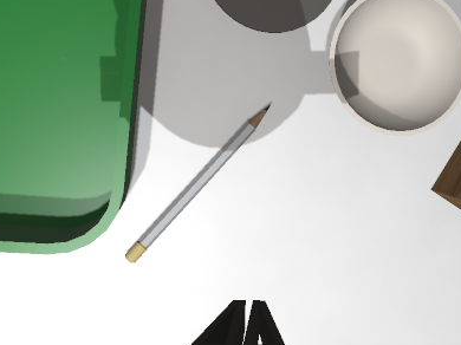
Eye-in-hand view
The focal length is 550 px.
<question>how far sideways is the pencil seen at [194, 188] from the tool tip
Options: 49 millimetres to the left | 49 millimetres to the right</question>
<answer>49 millimetres to the left</answer>
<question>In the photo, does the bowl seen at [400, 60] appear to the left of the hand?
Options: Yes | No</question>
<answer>No</answer>
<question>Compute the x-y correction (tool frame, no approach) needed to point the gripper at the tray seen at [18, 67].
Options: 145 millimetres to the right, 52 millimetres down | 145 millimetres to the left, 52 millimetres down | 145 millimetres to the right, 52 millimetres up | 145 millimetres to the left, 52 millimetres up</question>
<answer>145 millimetres to the left, 52 millimetres up</answer>
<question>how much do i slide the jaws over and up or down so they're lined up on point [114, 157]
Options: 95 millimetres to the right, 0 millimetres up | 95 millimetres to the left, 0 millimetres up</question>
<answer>95 millimetres to the left, 0 millimetres up</answer>
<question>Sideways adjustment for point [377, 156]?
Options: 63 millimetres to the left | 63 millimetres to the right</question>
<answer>63 millimetres to the right</answer>
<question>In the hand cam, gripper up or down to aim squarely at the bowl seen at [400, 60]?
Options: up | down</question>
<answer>up</answer>
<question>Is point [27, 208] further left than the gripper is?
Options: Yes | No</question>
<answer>Yes</answer>
